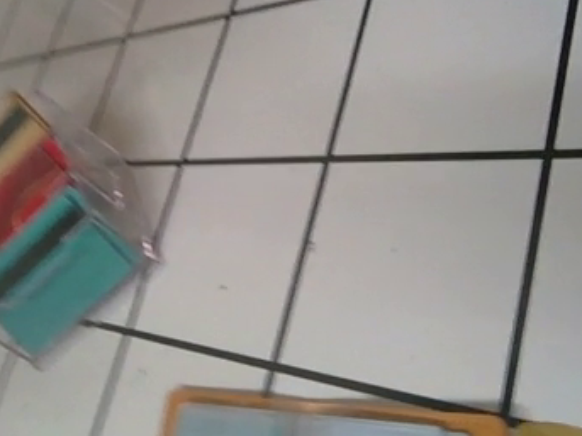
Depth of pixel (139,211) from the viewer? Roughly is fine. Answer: 38 cm or so.
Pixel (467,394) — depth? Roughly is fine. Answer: It's 24 cm away.
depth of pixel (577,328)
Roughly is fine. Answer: I'd estimate 23 cm.
